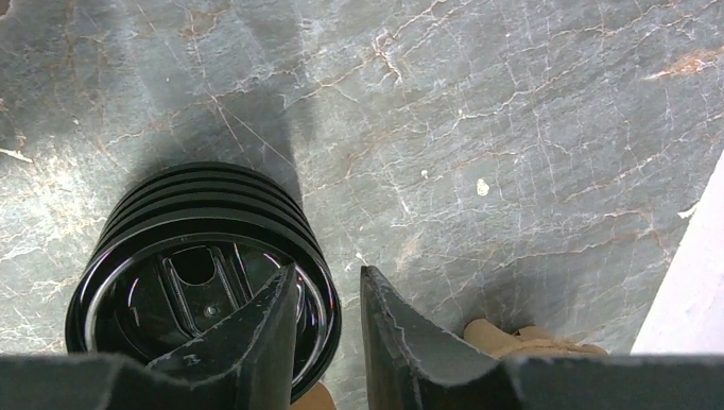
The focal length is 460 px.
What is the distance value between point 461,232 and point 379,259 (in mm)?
46

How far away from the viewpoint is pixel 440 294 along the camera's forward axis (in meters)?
0.27

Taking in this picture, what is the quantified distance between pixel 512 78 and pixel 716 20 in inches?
4.07

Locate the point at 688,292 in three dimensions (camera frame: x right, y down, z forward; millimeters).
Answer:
(231, 63, 336)

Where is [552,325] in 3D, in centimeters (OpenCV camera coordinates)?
(12.7, 8.1, 31.1)

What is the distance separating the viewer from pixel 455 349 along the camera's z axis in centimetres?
8.2

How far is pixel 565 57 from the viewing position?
0.21 meters

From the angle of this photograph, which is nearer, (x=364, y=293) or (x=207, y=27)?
(x=364, y=293)

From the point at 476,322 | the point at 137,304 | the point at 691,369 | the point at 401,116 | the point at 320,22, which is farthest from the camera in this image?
the point at 476,322

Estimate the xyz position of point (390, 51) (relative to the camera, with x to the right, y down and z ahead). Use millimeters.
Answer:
(11, -62, 189)

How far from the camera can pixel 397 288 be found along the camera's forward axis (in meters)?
0.26

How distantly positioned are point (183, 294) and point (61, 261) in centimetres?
8.1

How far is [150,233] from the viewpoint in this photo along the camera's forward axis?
13.1cm

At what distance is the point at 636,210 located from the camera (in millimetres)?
278

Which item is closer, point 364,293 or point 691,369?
point 691,369

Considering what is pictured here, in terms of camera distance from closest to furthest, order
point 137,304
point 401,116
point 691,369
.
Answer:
1. point 691,369
2. point 137,304
3. point 401,116

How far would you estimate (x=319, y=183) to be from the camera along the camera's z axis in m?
0.21

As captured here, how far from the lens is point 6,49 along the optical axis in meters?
0.15

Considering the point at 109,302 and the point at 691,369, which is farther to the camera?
the point at 109,302

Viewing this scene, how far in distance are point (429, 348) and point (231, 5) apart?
0.14m

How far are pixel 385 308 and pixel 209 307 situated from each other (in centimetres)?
8.2

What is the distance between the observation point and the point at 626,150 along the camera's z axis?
0.25 meters
